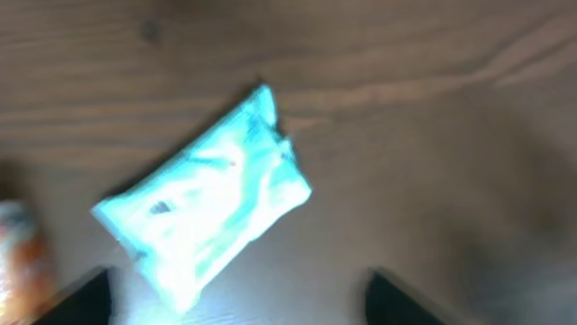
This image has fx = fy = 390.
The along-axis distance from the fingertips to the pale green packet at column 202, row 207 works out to 13.1 cm.
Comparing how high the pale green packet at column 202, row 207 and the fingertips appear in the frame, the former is higher.
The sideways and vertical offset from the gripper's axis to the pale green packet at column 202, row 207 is 2.0 cm to the left and 6.7 cm down.
